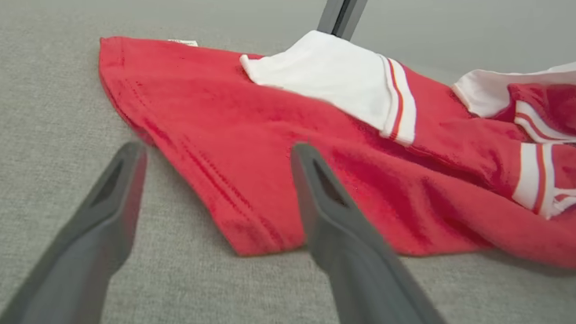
The z-distance from the camera to the spot at pixel (231, 210) is 172mm.
The camera sees the spot at pixel (399, 227) at a depth of 209mm.
Of the two, the spot at pixel (278, 32) and the spot at pixel (511, 136), the farther is the spot at pixel (278, 32).
